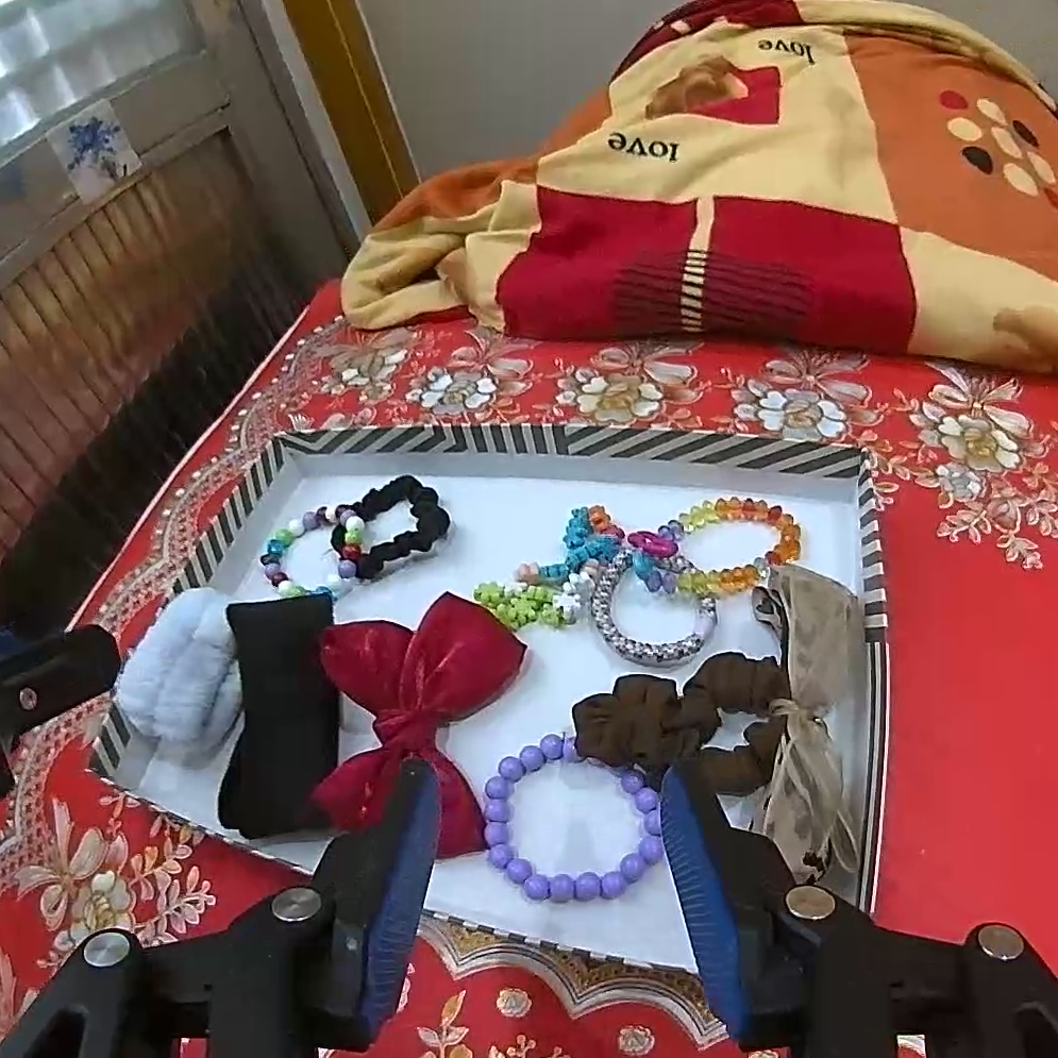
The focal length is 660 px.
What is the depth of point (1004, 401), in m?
0.319
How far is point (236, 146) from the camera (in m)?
0.511
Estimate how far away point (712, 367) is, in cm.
37.9
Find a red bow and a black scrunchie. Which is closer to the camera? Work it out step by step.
Red bow: pixel (441, 671), depth ≈ 26.7 cm
Black scrunchie: pixel (430, 517), depth ≈ 33.0 cm
Compare the depths: 26.7 < 33.0
Answer: red bow
